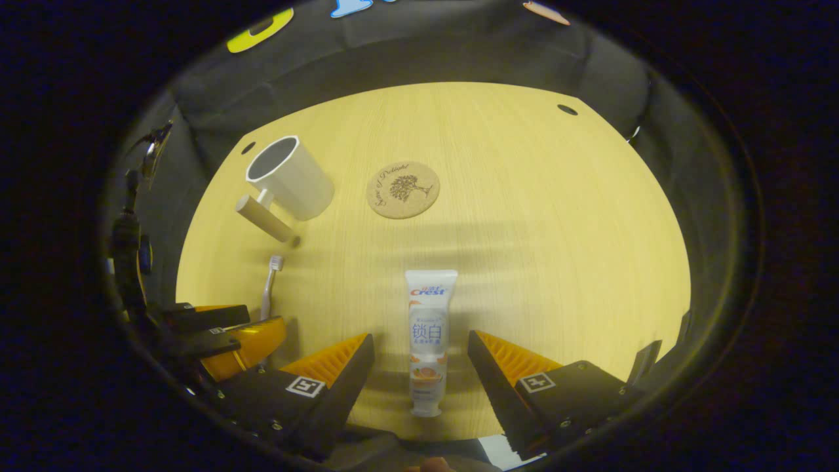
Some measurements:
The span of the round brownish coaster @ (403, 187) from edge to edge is 92 millimeters.
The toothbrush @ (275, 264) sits 225 millimeters from the camera.
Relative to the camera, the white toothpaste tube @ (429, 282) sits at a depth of 189 millimeters.
